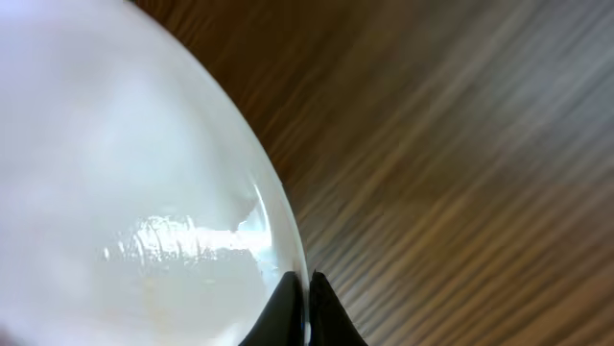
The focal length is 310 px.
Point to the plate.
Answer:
(126, 192)

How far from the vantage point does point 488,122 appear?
0.112 metres

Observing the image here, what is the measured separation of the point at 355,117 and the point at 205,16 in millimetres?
61

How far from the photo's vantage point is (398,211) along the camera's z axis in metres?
0.124

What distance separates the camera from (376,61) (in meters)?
0.106

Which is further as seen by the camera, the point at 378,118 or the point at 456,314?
the point at 456,314

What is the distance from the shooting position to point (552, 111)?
0.363 feet

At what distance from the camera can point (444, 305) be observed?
0.138m

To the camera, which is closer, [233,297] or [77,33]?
[77,33]

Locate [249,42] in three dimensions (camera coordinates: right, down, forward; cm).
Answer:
(-1.8, -4.3, 10.4)

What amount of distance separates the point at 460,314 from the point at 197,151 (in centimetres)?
13.2

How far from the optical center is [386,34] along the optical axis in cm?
10.3

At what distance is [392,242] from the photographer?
12.8cm

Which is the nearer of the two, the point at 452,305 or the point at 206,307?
the point at 206,307

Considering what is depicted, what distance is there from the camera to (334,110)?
11.1cm

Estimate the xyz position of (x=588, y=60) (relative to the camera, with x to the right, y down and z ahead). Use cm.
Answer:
(9.7, -3.8, 10.5)

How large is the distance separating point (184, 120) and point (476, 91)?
99 mm
